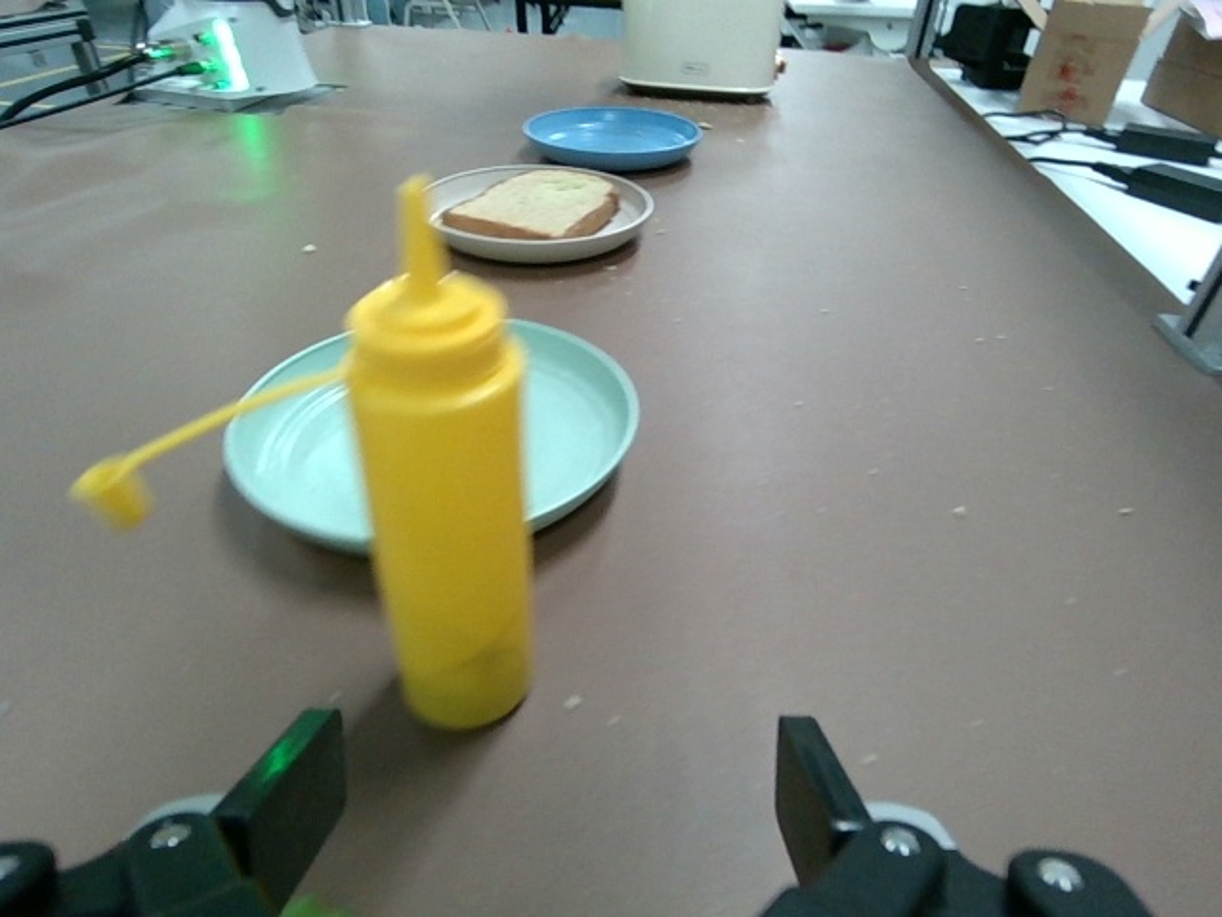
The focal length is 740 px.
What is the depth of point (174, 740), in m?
0.249
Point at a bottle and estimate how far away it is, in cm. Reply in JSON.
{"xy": [434, 362], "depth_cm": 17.0}
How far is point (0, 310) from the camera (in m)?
0.489
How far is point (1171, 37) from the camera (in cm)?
118.4
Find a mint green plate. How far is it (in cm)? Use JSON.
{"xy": [291, 453], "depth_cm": 35.9}
